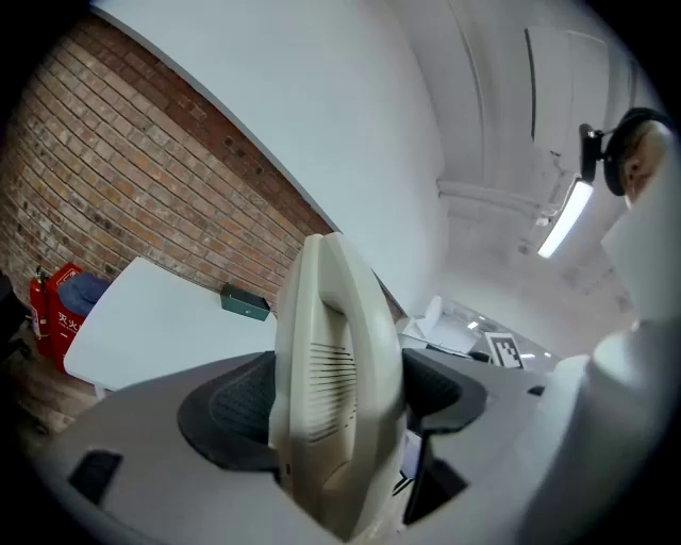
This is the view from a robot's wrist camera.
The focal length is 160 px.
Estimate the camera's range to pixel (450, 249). Approximately 3.09 m.
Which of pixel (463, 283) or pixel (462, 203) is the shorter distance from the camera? Pixel (462, 203).
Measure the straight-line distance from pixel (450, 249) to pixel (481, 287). Approximately 1.05 m.
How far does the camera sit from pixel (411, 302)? Approximately 2.56 m.
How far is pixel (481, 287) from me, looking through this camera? Approximately 2.46 m.
